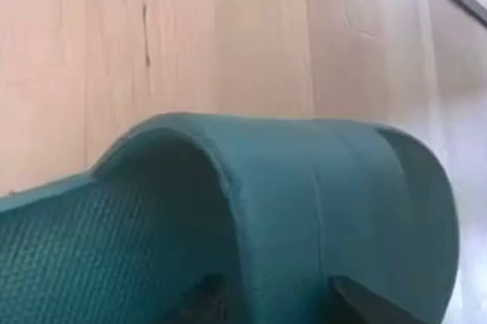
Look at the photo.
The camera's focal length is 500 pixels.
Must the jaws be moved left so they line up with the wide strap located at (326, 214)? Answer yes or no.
no
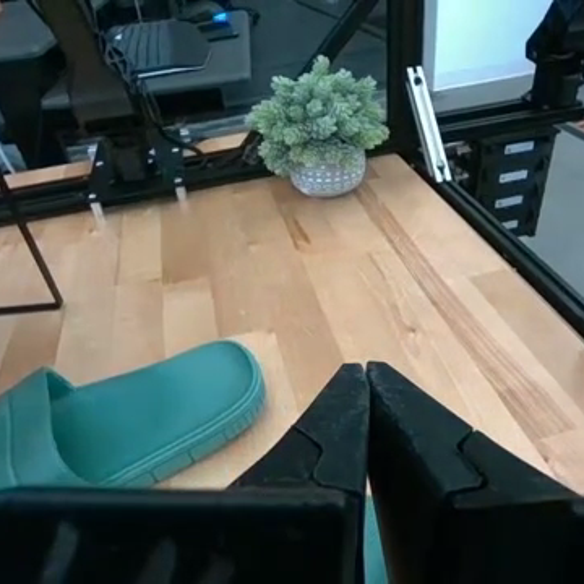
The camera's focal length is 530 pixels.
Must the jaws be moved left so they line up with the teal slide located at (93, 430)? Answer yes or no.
yes
